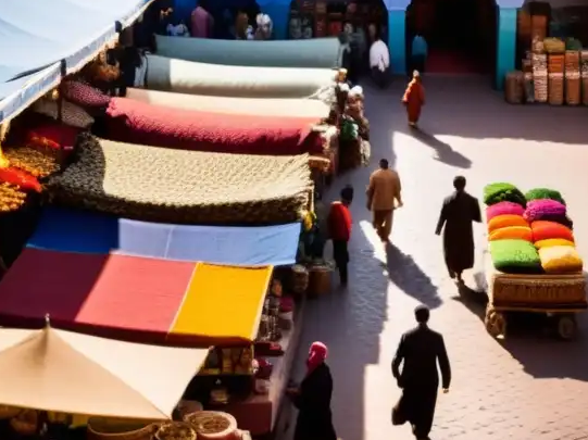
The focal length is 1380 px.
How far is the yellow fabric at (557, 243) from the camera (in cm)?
1375.0
